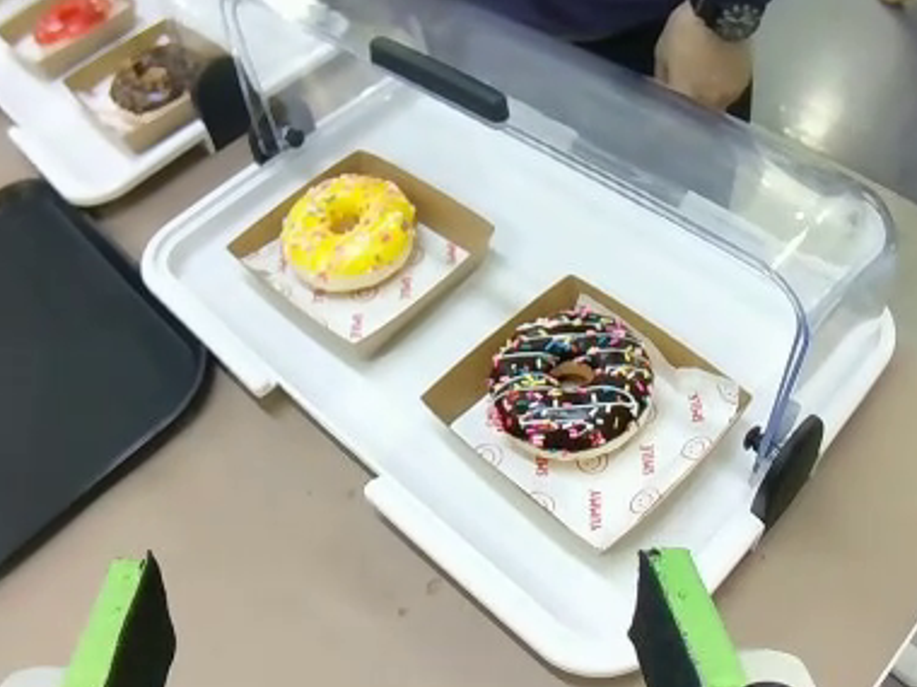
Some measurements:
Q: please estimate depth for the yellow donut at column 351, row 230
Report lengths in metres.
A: Around 0.589 m
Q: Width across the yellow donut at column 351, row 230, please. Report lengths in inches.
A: Around 3.7 in
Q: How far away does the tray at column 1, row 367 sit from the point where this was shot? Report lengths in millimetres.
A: Around 593 mm
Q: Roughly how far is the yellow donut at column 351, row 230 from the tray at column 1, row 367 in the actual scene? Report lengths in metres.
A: Around 0.288 m
